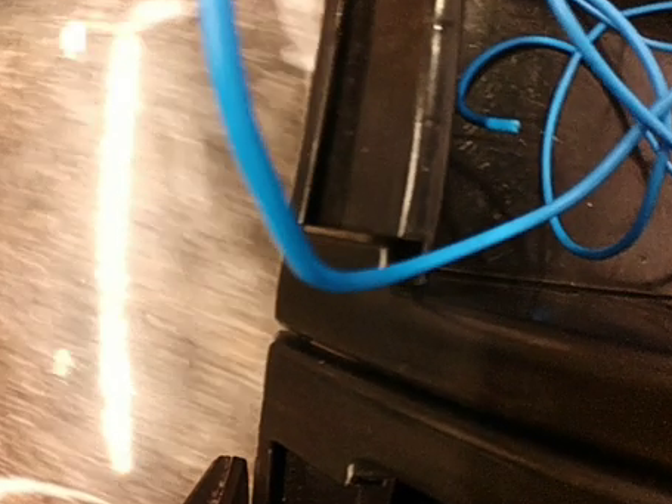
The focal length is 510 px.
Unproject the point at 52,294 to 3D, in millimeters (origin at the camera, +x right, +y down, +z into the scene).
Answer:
(-69, 11, 110)

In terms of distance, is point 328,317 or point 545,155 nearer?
point 328,317

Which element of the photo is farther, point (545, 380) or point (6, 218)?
point (6, 218)

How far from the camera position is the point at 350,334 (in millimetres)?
72

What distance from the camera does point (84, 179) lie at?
10.9 cm

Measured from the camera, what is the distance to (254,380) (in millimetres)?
109

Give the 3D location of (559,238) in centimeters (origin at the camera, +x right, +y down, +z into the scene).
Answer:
(4.6, -0.2, 9.9)

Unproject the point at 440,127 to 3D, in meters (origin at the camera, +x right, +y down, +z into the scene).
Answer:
(0.014, -0.017, 0.066)

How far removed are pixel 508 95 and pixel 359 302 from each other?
0.061 meters

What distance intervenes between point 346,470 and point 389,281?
29mm

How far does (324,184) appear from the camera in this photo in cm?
7.2

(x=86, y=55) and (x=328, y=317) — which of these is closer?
(x=328, y=317)

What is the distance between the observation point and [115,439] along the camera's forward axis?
0.363ft

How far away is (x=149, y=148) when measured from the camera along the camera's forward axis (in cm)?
10.8

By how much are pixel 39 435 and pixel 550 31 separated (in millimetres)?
160

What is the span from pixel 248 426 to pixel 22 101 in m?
0.099

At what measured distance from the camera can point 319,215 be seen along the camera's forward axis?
0.237 ft

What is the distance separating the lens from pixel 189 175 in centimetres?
10.8

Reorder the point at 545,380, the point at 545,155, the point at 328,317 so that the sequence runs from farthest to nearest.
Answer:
the point at 545,155 → the point at 328,317 → the point at 545,380

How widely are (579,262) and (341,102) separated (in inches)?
2.52

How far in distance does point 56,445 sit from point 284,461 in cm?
7.1

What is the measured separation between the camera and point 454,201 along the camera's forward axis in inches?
4.01

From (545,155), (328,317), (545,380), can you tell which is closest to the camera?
(545,380)
